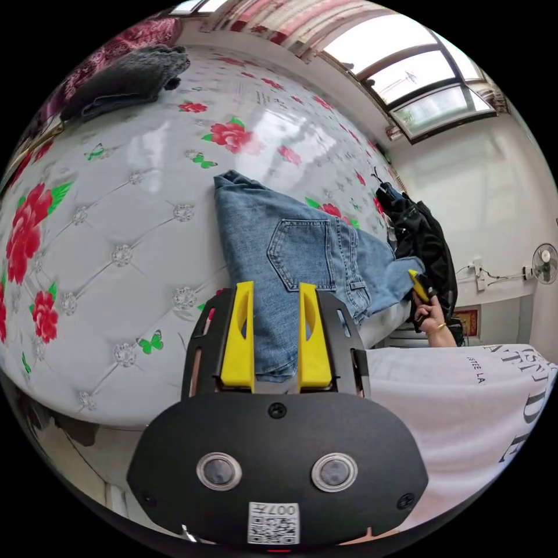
Input: Find the distance between the spot at pixel column 202, row 271 and the spot at pixel column 336, row 292. Answer in mm. Just the number.
Output: 222
Input: Can you estimate how far the spot at pixel column 240, row 215 is from the spot at pixel column 186, row 198 in mm? Just the number.
Output: 94
Input: How far apart, point to point, are the spot at pixel column 282, row 370 and the spot at pixel column 142, row 339 in mm? Just the number.
Output: 179
Input: What's the distance to the spot at pixel column 240, row 215 from the camera position in mm? Just the number.
Output: 212
Input: Give me the depth of the spot at pixel column 218, row 175. Answer in mm. Just the number.
Output: 219
Input: Please tell me the depth of the spot at pixel column 282, row 370 as seen from the camera. Answer in mm. Just the number.
Output: 190
